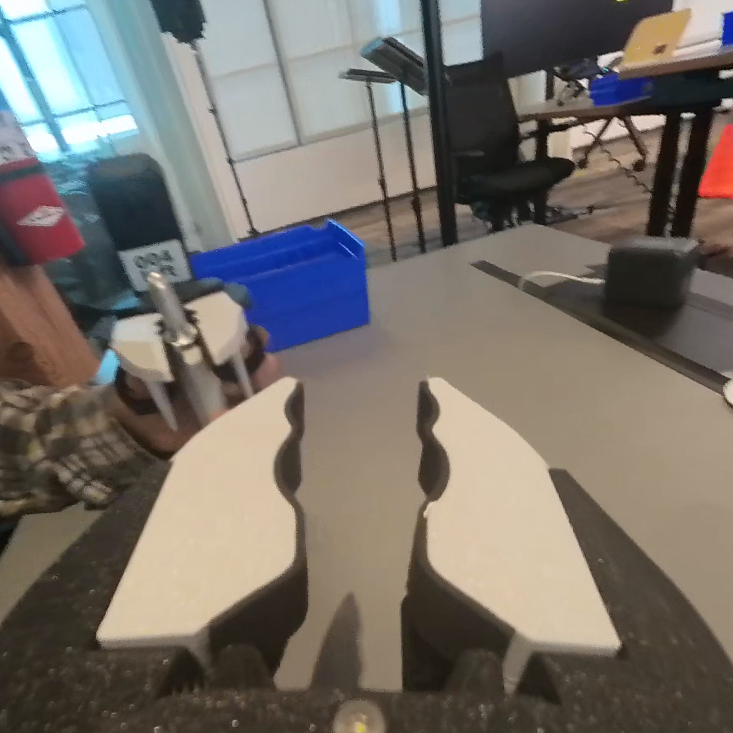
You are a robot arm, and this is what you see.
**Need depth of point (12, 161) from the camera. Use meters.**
0.67

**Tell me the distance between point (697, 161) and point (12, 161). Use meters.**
2.51

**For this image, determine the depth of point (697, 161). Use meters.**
2.14

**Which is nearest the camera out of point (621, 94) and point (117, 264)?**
point (621, 94)

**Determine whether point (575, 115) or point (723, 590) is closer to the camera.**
point (723, 590)

